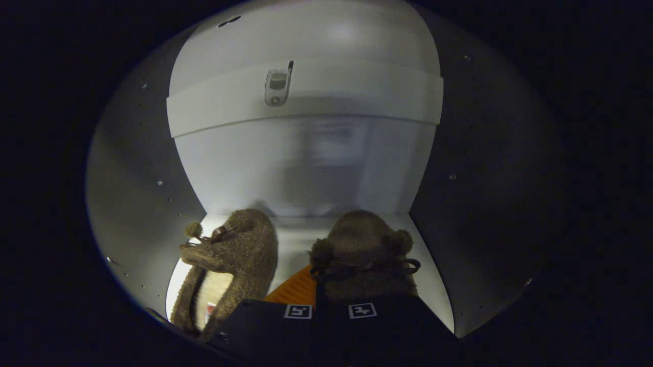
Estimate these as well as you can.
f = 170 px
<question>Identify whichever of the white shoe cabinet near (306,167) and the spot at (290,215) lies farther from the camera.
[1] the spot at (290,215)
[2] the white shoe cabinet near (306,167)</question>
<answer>1</answer>
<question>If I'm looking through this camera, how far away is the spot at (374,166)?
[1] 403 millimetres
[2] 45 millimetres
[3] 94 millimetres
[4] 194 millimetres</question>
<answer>4</answer>
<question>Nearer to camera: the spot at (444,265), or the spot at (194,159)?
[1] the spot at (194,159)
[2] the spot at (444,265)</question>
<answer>2</answer>
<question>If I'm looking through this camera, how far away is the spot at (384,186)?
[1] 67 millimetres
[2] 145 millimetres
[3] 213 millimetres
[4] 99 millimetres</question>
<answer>3</answer>
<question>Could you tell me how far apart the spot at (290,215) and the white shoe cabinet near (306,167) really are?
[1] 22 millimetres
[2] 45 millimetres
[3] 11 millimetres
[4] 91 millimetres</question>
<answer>4</answer>
